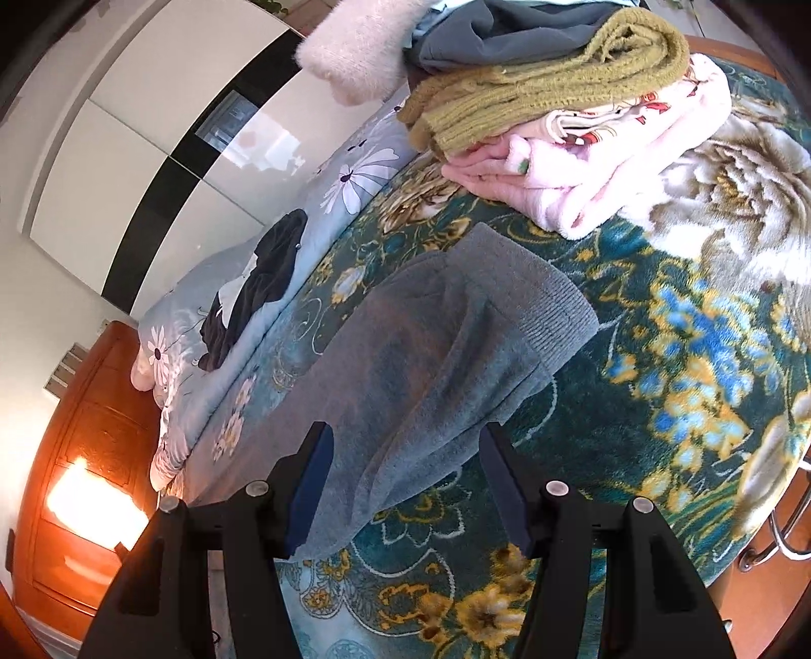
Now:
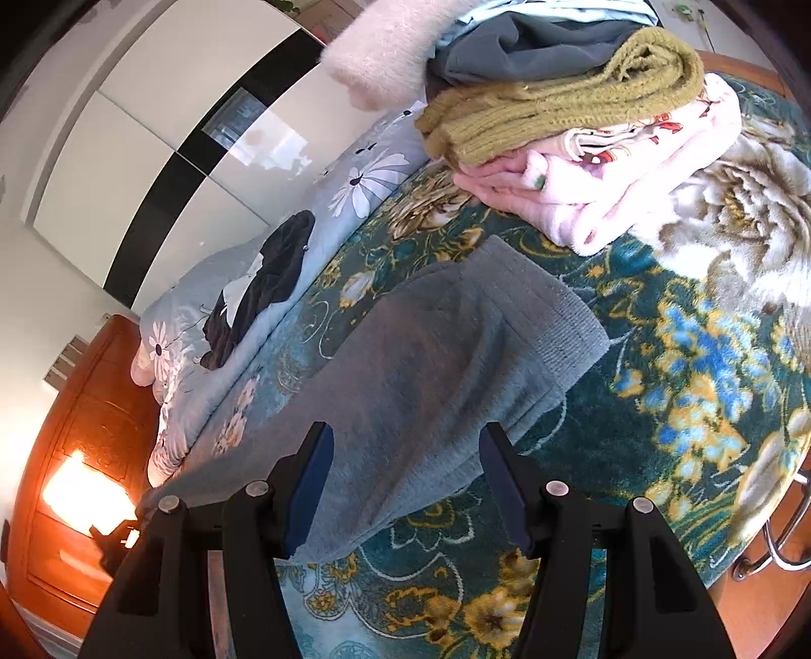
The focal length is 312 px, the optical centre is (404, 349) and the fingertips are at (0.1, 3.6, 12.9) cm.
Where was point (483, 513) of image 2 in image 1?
[472, 507]
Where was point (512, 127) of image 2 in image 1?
[492, 112]
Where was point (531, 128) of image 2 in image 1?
[511, 112]
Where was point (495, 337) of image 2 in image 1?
[479, 318]
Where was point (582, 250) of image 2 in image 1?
[570, 234]
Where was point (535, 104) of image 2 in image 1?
[515, 87]
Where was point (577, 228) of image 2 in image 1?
[564, 212]
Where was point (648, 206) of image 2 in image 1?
[637, 187]
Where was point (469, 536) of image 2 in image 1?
[459, 531]
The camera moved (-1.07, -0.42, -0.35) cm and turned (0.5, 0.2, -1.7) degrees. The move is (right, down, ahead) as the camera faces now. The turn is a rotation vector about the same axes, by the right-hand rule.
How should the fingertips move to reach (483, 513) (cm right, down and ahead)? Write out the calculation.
Same point in image 1: (472, 507)
Lens distortion: too large to triangulate
Depth ≈ 16.4 cm
Right of the camera ≈ 4.7 cm
Down from the camera ≈ 9.8 cm
From the fingertips = (right, down, depth) - fingertips = (4.7, 9.8, 16.4) - (0.1, 3.6, 12.9) = (4.6, 6.2, 3.5) cm
Would closing now pinch that exact spot? no
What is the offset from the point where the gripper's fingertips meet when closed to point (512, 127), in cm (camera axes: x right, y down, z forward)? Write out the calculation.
Same point in image 1: (492, 112)
Lens distortion: too large to triangulate
Depth ≈ 16.2 cm
Right of the camera ≈ 7.3 cm
Down from the camera ≈ -14.9 cm
From the fingertips = (right, down, depth) - fingertips = (7.3, -14.9, 16.2) - (0.1, 3.6, 12.9) = (7.2, -18.5, 3.3) cm
Would closing now pinch that exact spot? no
